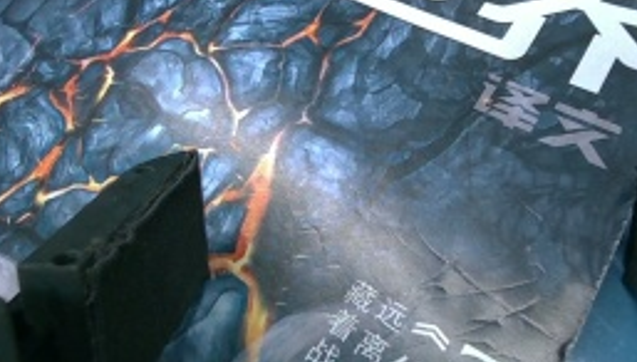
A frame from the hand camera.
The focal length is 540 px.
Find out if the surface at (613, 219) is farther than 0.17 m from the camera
No.
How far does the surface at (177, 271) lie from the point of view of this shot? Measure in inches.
3.2 in.
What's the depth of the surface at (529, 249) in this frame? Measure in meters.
0.084 m.
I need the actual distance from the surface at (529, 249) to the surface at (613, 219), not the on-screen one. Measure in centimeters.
1.5 cm.
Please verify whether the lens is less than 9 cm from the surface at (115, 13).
No.
